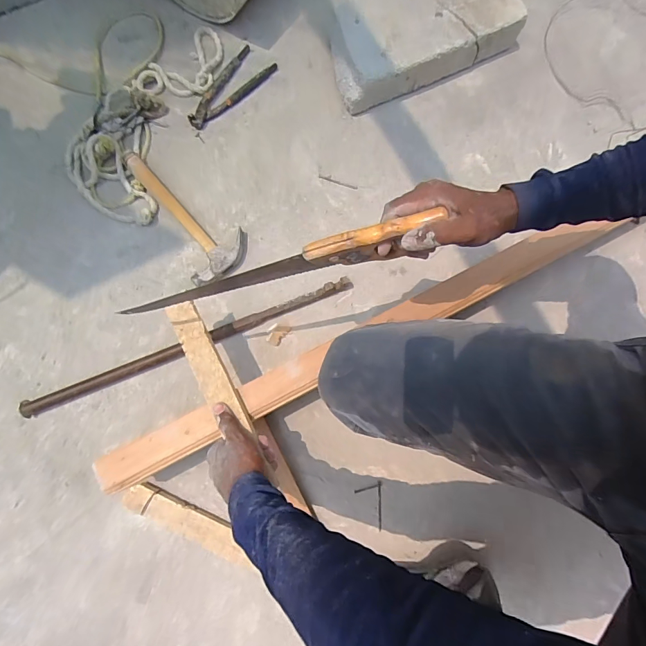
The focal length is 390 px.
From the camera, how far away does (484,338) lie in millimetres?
434

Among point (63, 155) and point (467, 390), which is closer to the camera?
point (467, 390)

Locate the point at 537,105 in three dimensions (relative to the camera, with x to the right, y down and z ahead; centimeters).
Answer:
(44.2, -44.7, 79.5)

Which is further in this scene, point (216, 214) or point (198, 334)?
point (216, 214)

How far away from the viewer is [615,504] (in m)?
0.360

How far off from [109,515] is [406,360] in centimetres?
54.7

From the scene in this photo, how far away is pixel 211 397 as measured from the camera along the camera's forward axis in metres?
0.531

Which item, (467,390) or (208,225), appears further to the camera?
(208,225)

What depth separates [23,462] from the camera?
63.9 cm

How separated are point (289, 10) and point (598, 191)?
2.523 feet

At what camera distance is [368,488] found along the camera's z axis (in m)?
0.633

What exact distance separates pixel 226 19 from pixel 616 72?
80.9cm

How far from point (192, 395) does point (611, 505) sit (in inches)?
23.00

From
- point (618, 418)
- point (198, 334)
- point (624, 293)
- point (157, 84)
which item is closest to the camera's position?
point (618, 418)

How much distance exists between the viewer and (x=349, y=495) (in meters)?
0.630

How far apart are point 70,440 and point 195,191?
0.488 m

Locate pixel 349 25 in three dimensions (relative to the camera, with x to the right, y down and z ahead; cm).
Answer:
(4.9, -54.9, 71.5)

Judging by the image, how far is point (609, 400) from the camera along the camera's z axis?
1.235 ft

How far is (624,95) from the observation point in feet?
2.589

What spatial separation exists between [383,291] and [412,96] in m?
0.407

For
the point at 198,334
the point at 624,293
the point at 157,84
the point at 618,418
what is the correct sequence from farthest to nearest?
the point at 157,84
the point at 624,293
the point at 198,334
the point at 618,418

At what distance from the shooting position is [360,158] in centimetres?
75.3

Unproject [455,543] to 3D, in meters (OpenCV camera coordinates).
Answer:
(0.213, 0.355, 0.621)
